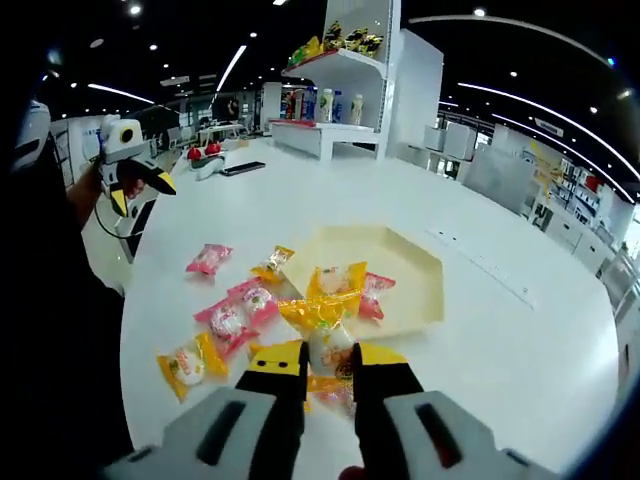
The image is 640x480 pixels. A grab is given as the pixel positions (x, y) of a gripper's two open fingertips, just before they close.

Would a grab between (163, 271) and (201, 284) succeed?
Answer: No

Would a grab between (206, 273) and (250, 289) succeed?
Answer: No

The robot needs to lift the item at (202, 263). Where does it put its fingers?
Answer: [[190, 261], [231, 269]]

